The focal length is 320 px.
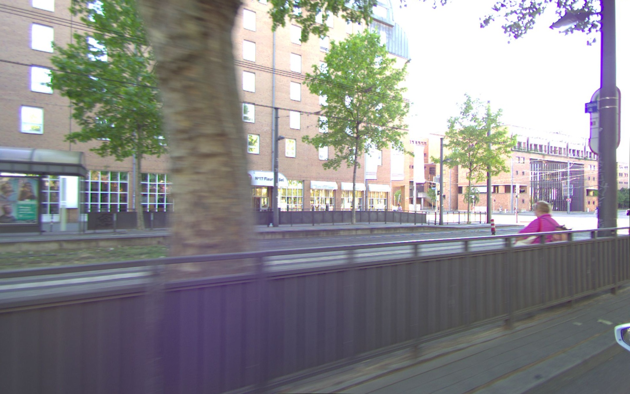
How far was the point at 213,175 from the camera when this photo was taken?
9.27ft

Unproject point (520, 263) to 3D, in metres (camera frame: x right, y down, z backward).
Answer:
(2.29, 0.69, -3.64)

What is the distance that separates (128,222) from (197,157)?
13761mm

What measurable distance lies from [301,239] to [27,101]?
22285mm

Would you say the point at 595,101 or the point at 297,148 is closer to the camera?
the point at 595,101

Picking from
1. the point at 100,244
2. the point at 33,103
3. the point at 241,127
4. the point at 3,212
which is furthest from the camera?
the point at 33,103

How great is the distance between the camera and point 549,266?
4038 millimetres

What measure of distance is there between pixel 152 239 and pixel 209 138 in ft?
34.9

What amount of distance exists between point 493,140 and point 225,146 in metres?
25.0

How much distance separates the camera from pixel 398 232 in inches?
643

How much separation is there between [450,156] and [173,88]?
2746cm

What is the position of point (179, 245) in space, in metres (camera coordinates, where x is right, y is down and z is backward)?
(-4.79, 1.53, -11.23)

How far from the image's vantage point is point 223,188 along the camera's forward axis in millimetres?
2874

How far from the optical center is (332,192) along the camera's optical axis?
35161 millimetres

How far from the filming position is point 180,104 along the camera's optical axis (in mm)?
2747

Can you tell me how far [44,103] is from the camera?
2231 cm

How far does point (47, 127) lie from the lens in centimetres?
2239

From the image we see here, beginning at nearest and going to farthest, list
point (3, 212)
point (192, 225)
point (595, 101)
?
point (192, 225) < point (595, 101) < point (3, 212)

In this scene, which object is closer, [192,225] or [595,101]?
[192,225]

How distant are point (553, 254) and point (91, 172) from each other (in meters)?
28.1

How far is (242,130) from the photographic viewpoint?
118 inches

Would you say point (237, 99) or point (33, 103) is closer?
point (237, 99)

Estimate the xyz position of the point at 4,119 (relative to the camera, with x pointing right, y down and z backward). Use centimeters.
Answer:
(-2059, -506, -2124)
